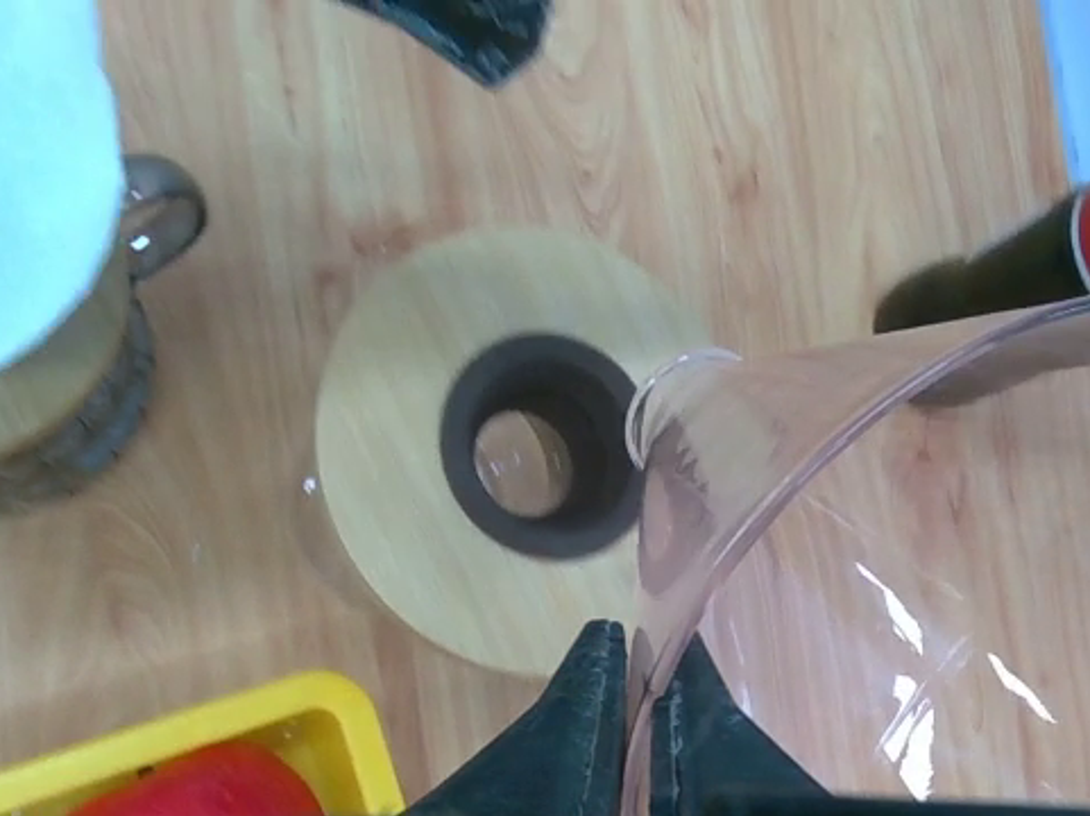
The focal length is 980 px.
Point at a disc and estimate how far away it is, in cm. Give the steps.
Location: (515, 327)
Edge pixels: (435, 643), (550, 233)
Span in pixels = √((550 - 435)² + (643 - 233)²) = 426 px
Real span ≈ 11.3 cm
Depth = focal length · real span / span in pixels = 980 · 11.3 / 426 = 26.0 cm
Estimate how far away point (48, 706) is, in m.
0.32
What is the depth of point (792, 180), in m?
0.49
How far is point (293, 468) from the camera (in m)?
0.36
